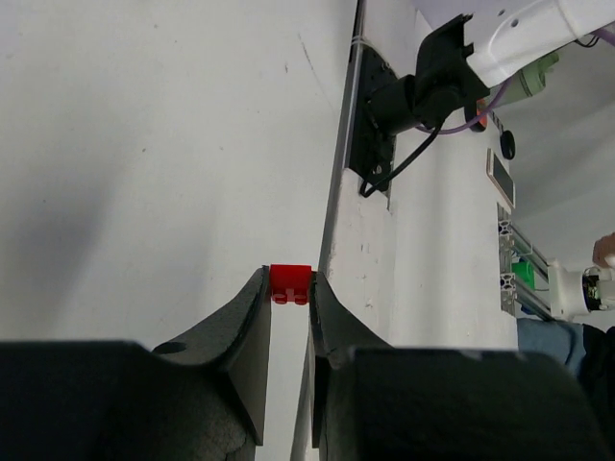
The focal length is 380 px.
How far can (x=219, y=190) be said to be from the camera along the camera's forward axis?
314 mm

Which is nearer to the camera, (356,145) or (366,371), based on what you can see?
(366,371)

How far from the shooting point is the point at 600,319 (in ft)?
3.405

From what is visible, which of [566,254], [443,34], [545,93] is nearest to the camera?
[443,34]

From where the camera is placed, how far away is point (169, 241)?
27.6 cm

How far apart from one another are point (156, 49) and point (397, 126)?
28.6cm

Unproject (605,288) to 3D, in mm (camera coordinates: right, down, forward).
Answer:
(697, 129, 864)

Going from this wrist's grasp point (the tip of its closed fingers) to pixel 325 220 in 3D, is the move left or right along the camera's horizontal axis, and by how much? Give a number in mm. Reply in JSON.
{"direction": "right", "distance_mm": 27}

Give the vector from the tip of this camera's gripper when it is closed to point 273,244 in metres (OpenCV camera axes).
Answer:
(-0.024, -0.007, 0.197)

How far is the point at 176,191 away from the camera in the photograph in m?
0.286

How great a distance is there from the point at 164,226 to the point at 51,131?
91mm

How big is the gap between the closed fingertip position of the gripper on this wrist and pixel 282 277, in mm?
12

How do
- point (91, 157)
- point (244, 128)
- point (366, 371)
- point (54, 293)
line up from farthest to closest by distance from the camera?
point (244, 128) > point (91, 157) > point (54, 293) > point (366, 371)

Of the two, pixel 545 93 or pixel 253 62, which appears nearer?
pixel 253 62

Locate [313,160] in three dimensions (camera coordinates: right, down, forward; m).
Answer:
(0.008, -0.078, 0.405)

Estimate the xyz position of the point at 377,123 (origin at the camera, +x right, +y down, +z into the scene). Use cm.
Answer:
(8.9, -13.7, 47.1)

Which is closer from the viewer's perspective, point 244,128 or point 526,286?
point 244,128

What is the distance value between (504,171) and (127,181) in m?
0.854

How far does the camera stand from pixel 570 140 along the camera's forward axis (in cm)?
102.0

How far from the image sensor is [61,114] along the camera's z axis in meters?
0.237

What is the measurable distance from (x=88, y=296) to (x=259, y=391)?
0.180 metres

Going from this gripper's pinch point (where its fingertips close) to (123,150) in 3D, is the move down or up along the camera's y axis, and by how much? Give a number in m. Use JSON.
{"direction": "up", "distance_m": 0.076}

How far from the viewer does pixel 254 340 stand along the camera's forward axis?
87mm

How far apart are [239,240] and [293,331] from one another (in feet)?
0.325

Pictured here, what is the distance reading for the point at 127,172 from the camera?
0.857 ft

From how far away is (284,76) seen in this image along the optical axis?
39.4cm

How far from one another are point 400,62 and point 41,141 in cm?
50.4
